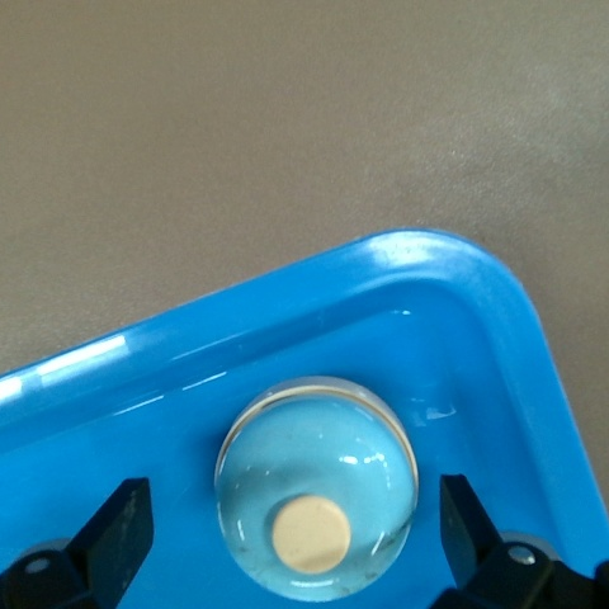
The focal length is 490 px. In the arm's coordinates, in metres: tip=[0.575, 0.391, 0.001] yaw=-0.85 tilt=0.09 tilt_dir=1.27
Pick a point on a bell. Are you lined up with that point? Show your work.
Bell: pixel (314, 489)
Going straight down, the gripper lands at: (295, 485)
Offset right in the image ≈ 0.008 m
Offset up in the image ≈ 0.013 m
Image right, in the arm's axes = (cos(yaw), sin(yaw)) = (cos(-0.85), sin(-0.85)) = (0.660, -0.751)
Image up, in the arm's axes = (-sin(yaw), cos(yaw)) = (0.751, 0.660)
Move = offset right × image right + offset up × image up = 0.008 × (0.660, -0.751) + 0.013 × (0.751, 0.660) = (0.015, 0.003) m
Target = tip + move = (0.575, 0.391) + (0.015, 0.003) = (0.590, 0.394) m
Length of the move = √(0.015² + 0.003²) = 0.015 m
Lined up (within 0.02 m)? 0.015 < 0.02, so yes
